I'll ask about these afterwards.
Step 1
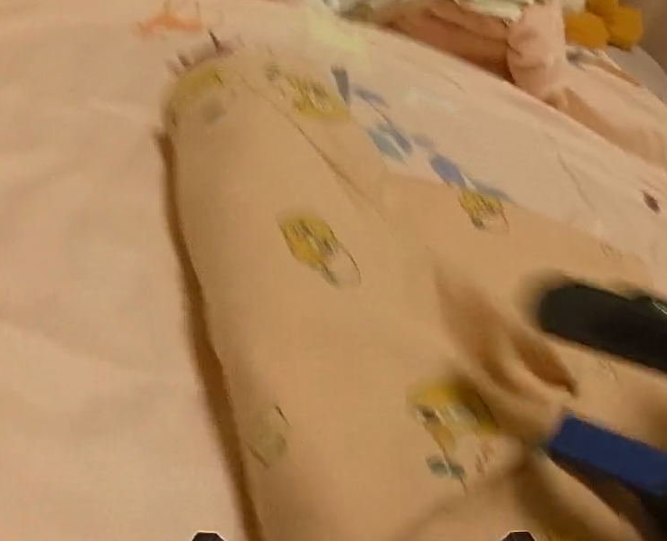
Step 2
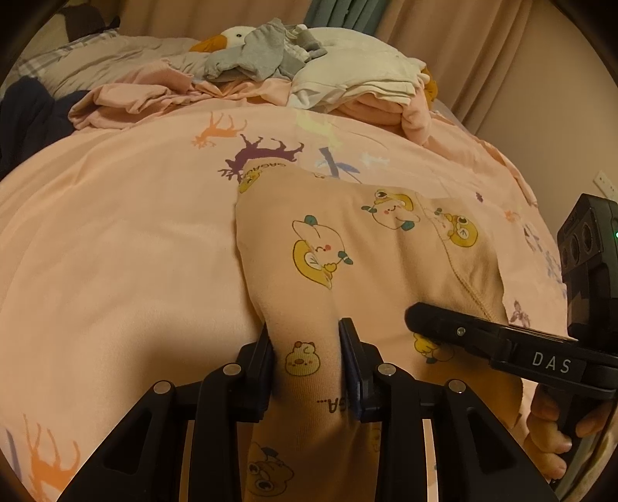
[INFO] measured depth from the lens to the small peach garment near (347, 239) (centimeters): 14.0
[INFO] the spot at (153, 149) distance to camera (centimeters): 19.8
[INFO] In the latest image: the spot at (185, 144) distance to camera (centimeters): 22.0
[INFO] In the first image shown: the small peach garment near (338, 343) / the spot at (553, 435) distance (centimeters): 7.5
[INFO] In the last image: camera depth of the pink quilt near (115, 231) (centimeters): 13.1
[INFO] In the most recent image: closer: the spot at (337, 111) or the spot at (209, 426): spot at (209, 426)
